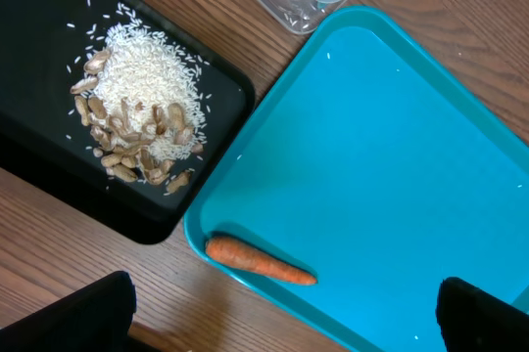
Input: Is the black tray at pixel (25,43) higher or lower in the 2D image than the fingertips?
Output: In the 2D image, the black tray at pixel (25,43) appears higher than the fingertips.
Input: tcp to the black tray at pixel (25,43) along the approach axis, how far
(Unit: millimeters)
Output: 234 mm from the fingertips.
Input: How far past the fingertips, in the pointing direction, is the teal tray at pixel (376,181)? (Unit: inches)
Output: 9.3 in ahead.
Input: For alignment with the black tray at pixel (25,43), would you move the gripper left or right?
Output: Left, judging by the image.
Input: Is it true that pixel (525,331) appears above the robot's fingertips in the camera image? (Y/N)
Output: N.
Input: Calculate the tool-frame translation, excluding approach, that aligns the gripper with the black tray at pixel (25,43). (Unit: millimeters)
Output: Move 233 mm left and 56 mm up.
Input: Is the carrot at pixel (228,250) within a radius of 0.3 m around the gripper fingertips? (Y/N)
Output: Y.
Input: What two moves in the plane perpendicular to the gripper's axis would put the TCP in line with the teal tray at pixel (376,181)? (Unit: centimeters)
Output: It's 9.7 cm right and 8.3 cm down.
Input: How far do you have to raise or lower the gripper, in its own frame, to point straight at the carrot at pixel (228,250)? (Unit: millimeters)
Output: Move 134 mm down.
